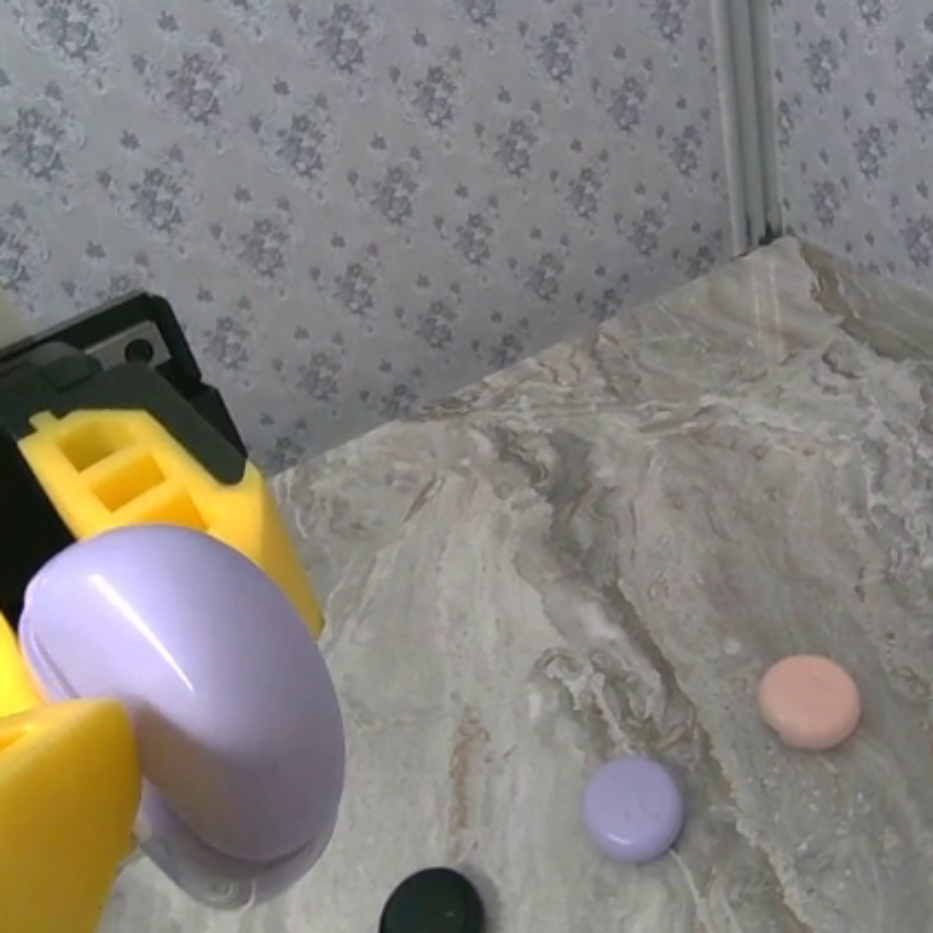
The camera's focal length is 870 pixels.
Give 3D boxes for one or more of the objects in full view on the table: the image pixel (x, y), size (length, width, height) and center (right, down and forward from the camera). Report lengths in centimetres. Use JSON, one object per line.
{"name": "small purple round object", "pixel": [631, 808], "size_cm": [4.5, 4.5, 2.0], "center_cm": [8.0, 16.7, 42.2]}
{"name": "pink round object", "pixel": [812, 701], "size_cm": [4.6, 4.3, 2.0], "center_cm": [17.3, 12.3, 43.6]}

